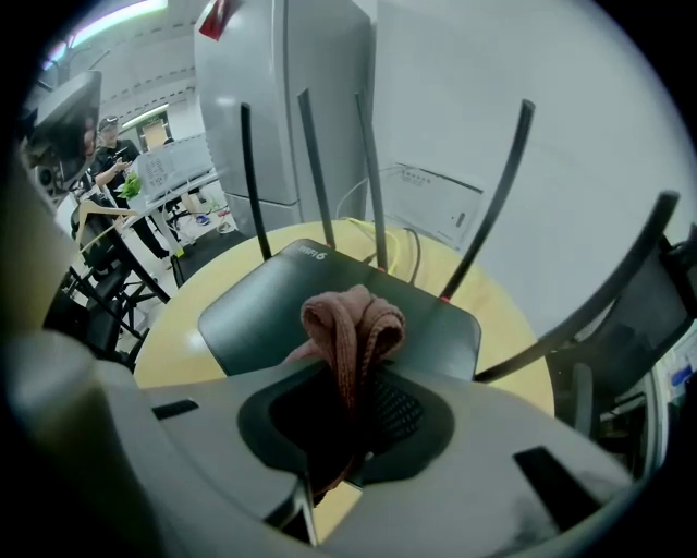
Say which is nearer to the lens: pixel (361, 145) or pixel (418, 361).
Of pixel (361, 145) and pixel (418, 361), the one in front from the camera's view is pixel (418, 361).
Can you tell how far pixel (266, 196) is from the camera (mm)? Roughly is fine.
In camera coordinates, pixel (266, 196) has a depth of 505mm.
whats closer to the camera pixel (290, 313) or pixel (306, 280)
Of pixel (306, 280) and pixel (290, 313), the one nearer the lens is pixel (290, 313).
Need depth of pixel (264, 334) from the camera. Measure in mm. Roughly is fine.
From the viewpoint of this photo, pixel (264, 334) is 130mm away.
distance pixel (306, 280) and pixel (290, 313)
Measure in mm. Roughly is fine.
Measured point to point, pixel (306, 280) and pixel (290, 313) are 41mm apart.
